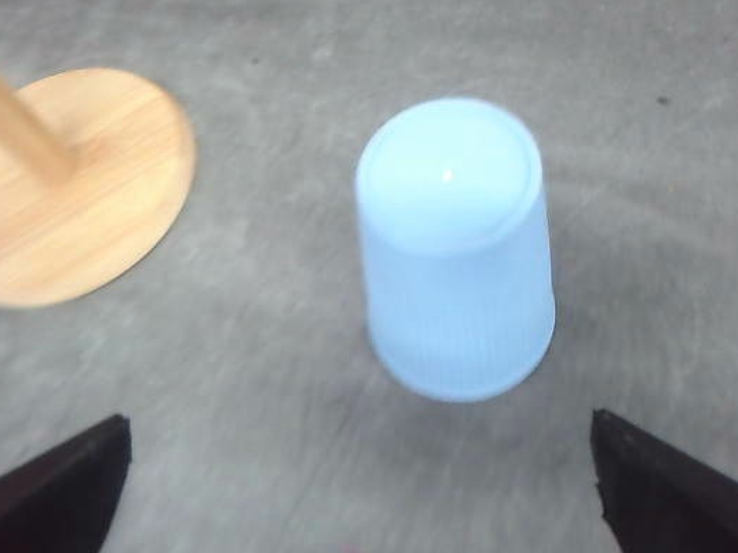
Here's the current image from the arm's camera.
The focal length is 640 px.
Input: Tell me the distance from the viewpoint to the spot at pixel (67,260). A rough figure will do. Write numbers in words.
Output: three hundred twenty-five millimetres
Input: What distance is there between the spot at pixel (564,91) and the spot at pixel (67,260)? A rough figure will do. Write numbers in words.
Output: two hundred seventy millimetres
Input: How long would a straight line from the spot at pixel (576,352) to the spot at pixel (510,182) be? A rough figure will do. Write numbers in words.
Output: one hundred fourteen millimetres
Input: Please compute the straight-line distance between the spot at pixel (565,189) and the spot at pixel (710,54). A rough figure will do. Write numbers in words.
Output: one hundred eleven millimetres
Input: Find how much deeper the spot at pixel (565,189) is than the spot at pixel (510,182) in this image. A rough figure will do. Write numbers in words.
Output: one hundred twenty millimetres
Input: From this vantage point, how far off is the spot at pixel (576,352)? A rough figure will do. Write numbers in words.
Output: two hundred seventy-seven millimetres
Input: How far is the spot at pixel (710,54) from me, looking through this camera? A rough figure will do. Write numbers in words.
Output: three hundred thirty-five millimetres
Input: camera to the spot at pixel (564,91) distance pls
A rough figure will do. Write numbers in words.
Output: three hundred thirty-eight millimetres
